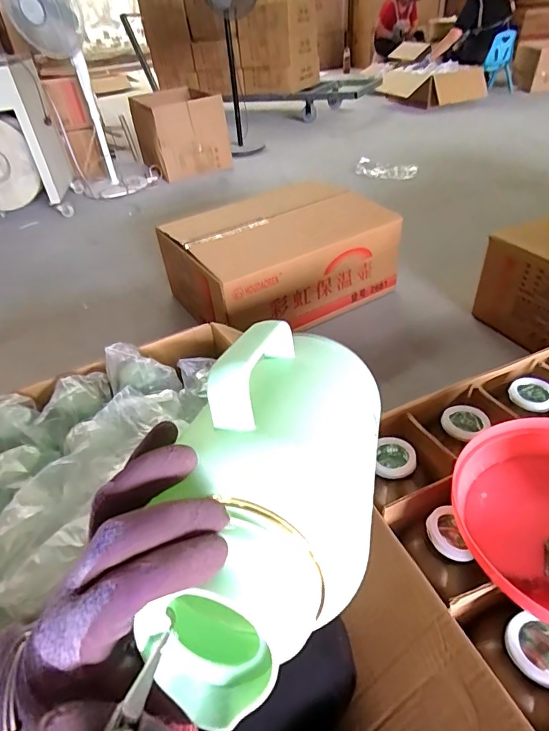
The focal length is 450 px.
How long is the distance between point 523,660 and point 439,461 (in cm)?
21.8

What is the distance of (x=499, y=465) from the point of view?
52.3 cm

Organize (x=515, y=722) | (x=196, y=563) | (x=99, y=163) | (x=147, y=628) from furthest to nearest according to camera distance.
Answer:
(x=99, y=163) → (x=515, y=722) → (x=147, y=628) → (x=196, y=563)

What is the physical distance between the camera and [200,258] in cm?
135.7

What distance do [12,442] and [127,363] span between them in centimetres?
25.4

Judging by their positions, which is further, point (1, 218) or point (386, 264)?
point (1, 218)

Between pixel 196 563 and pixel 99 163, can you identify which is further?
pixel 99 163

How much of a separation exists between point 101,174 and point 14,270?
840mm

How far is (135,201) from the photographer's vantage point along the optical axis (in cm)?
240.0

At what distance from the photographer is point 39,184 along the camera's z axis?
2.138 m

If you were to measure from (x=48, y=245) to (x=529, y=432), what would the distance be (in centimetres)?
201.3

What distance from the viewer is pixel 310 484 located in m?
0.235

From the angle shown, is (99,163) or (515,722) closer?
(515,722)

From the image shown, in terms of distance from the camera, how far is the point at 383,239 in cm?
144.3

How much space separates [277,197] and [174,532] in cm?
156.0

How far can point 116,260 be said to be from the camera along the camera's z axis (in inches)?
76.03

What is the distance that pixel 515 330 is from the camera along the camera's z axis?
1.367 meters

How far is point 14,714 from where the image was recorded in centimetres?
22.1

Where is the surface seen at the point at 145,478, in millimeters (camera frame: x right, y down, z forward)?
(-60, 52, 207)

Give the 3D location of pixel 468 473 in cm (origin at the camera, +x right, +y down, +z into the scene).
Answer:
(21.8, 12.1, 50.6)

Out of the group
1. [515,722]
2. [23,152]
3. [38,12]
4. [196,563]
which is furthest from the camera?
[23,152]

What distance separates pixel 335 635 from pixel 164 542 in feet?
0.832

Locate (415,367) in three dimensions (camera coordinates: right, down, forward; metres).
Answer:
(0.382, 0.006, 1.219)
